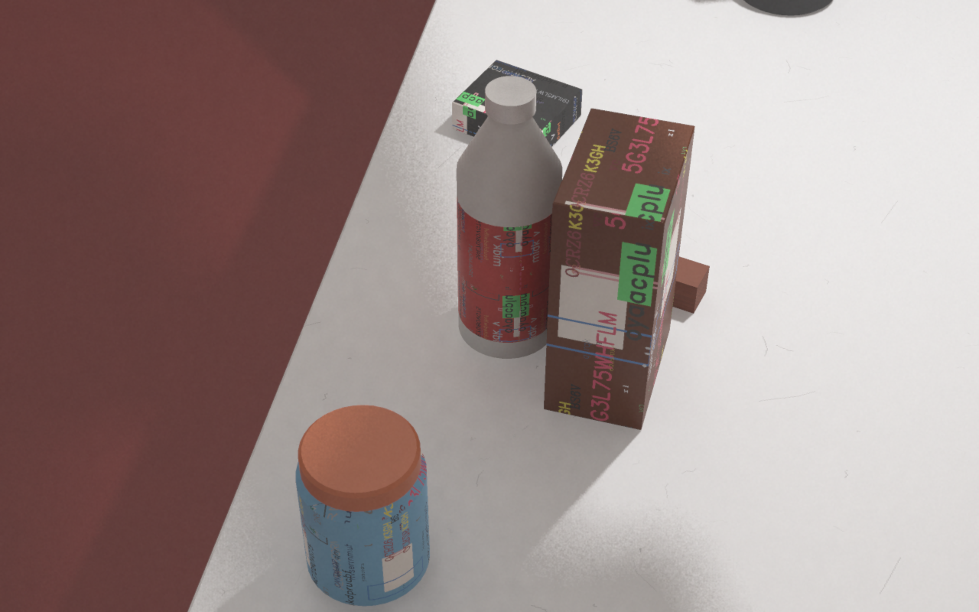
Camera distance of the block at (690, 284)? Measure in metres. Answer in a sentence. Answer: The distance between the camera and the block at (690, 284) comes out to 0.989 m.
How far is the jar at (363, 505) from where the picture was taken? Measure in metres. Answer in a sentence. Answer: Along the camera's viewing axis, the jar at (363, 505) is 0.768 m out.
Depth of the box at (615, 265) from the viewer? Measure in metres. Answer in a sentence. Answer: In this image, the depth of the box at (615, 265) is roughly 0.840 m.
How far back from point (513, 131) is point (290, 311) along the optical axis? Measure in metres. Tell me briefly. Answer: Depth-wise, point (290, 311) exceeds point (513, 131) by 1.174 m.
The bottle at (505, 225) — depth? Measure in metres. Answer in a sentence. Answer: From the viewpoint of this photo, the bottle at (505, 225) is 0.893 m away.
